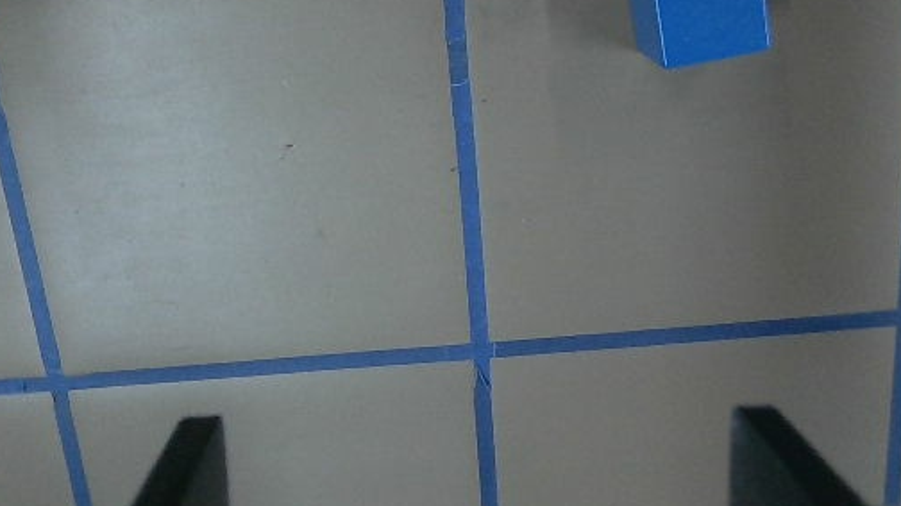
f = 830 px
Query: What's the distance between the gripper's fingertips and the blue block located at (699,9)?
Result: 267 mm.
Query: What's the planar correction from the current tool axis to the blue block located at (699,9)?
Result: Right: 116 mm / up: 88 mm.
